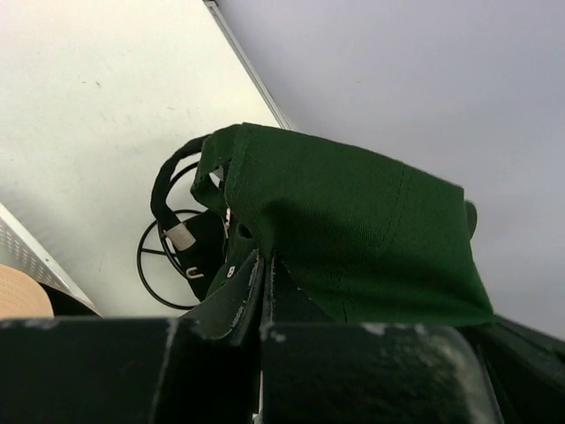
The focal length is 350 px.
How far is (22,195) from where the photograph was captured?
1.361ft

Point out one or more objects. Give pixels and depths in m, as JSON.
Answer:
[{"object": "black hat", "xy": [205, 251], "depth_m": 0.287}]

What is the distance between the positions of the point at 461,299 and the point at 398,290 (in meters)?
0.04

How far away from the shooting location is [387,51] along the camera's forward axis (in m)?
0.51

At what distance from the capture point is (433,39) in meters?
0.46

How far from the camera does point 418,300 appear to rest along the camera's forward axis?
6.37 inches

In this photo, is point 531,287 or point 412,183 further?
point 531,287

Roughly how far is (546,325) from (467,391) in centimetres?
68.7

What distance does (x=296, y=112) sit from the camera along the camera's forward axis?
69.4 cm

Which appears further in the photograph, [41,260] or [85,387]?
[41,260]

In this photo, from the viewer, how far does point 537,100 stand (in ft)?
1.37

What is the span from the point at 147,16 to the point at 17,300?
19.03 inches

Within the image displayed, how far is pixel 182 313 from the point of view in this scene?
47.0cm

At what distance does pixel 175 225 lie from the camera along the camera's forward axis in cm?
27.6

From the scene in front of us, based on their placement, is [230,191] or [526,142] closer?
[230,191]

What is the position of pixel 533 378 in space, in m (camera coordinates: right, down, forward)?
(0.107, 0.069, 0.145)

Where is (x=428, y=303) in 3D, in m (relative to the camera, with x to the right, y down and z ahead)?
(0.070, 0.041, 0.164)

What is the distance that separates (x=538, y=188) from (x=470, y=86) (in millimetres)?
166
